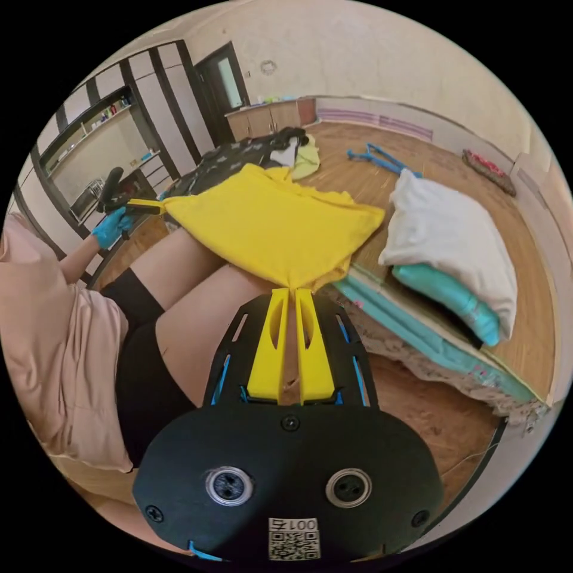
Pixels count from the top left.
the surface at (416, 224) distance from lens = 19.3 cm
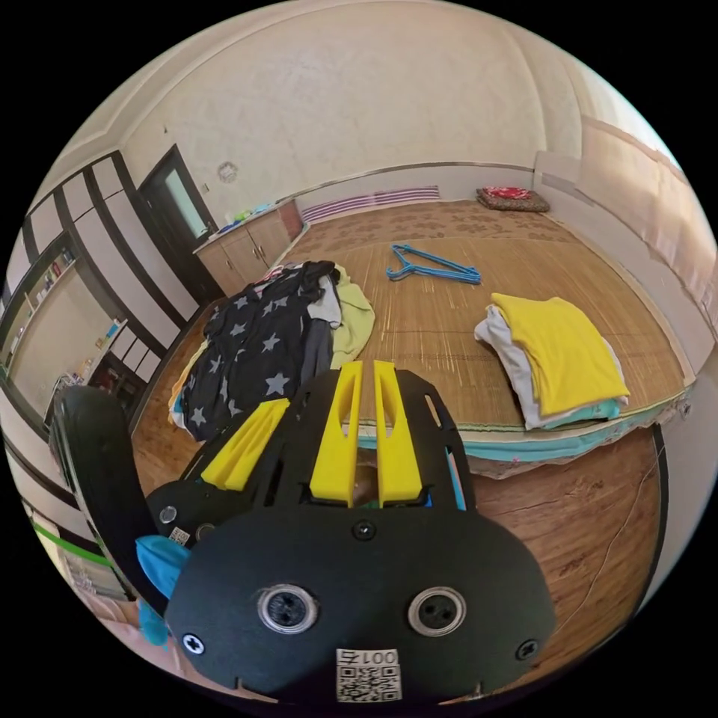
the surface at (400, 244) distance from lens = 89.0 cm
